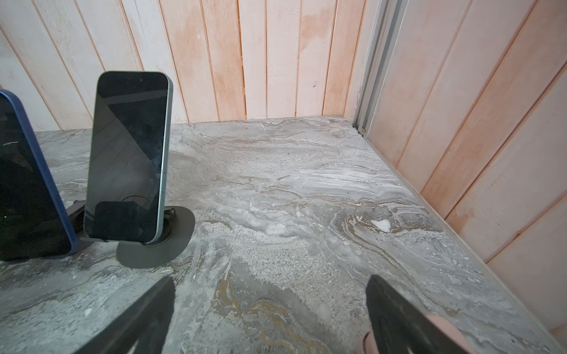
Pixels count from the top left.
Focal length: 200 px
How far from the camera would you say the surface at (472, 70) is? Along the camera's viewing axis, the surface at (472, 70) is 10.3 in out.
depth check: the surface at (449, 210) beyond the surface at (174, 319)? Answer yes or no. yes
I'm checking: the surface at (138, 201) further than 10 in from the camera? Answer yes or no. no
Please tell me the depth of the surface at (62, 339) as seen from the camera. Relative to the camera, the surface at (62, 339) sits at a depth of 6.4 in.
